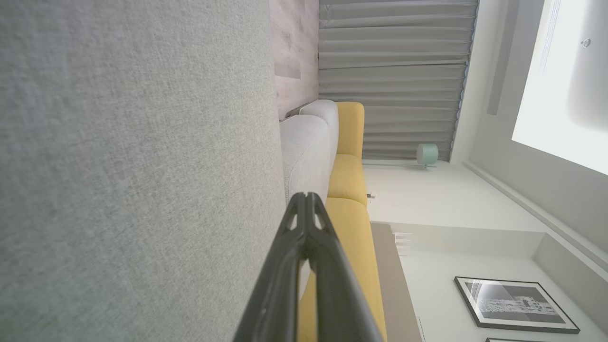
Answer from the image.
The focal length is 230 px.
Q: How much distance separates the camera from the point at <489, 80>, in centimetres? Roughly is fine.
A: 297 cm
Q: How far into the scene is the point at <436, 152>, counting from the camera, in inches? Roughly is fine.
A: 122 in
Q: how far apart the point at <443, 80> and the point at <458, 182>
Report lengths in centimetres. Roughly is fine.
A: 148 cm
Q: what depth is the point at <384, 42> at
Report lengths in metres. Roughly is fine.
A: 3.13 m
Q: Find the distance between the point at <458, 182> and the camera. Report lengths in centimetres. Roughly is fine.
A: 278 cm
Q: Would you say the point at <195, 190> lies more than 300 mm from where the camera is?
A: nope
